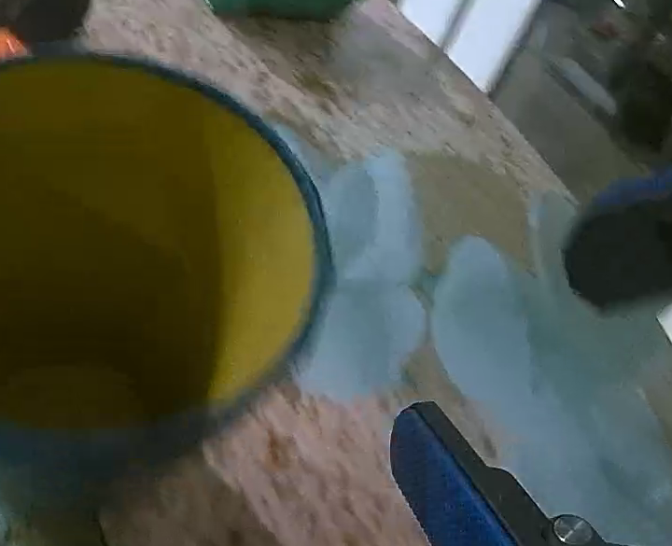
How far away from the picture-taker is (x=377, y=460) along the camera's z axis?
20.0 centimetres

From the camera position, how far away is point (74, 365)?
0.172 meters

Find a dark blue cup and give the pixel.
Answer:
(80,239)

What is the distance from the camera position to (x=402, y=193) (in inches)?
11.38

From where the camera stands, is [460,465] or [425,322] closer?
[460,465]

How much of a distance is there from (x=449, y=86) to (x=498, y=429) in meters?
0.240

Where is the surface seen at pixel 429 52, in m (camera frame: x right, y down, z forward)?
(0.076, -0.157, 0.399)

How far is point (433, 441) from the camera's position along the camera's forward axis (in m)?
0.105

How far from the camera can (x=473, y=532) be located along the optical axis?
0.088 meters

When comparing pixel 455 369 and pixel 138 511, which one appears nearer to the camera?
pixel 138 511

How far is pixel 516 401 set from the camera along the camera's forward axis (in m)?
0.242

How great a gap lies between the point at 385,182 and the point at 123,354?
166 millimetres

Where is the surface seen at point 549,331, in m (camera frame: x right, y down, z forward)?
(0.109, 0.029, 0.275)

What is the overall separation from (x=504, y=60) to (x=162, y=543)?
88.7 centimetres

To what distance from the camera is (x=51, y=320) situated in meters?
0.152

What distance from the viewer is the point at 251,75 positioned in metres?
0.301

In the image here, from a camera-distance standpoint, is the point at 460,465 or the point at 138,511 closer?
the point at 460,465

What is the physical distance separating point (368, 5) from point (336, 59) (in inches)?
4.12
